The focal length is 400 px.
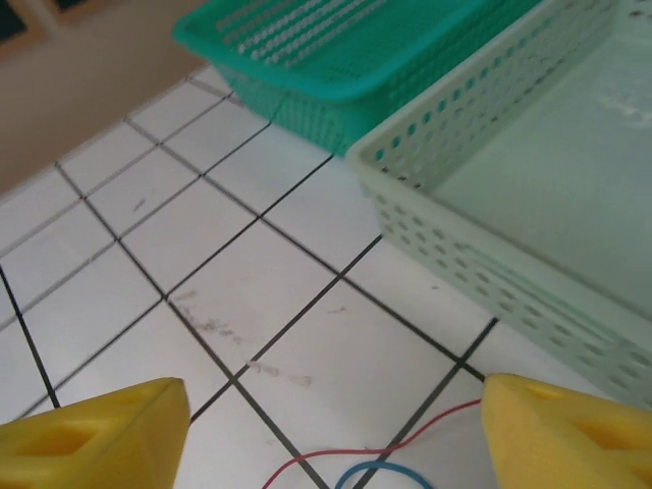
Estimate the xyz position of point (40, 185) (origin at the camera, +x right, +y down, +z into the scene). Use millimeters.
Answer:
(-335, -74, 467)

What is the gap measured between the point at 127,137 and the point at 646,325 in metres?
0.522

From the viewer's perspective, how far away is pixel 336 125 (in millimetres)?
295

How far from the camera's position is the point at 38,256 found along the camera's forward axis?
1.266ft

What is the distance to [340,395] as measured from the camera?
0.773ft

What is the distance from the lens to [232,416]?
0.244 m

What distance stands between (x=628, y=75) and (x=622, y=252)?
18.9cm

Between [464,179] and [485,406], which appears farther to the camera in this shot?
[464,179]

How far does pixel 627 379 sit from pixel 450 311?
94 millimetres

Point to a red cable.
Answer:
[423,430]

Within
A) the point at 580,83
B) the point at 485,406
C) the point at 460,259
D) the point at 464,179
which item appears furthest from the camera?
the point at 580,83

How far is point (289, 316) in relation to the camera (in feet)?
0.910

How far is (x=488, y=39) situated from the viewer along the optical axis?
0.315m

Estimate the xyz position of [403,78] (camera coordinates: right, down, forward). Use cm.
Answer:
(5.4, -11.7, 27.6)

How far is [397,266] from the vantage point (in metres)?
0.281

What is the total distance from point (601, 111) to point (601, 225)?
0.120 m

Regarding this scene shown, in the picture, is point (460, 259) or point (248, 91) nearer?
point (460, 259)

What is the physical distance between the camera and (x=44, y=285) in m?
0.358
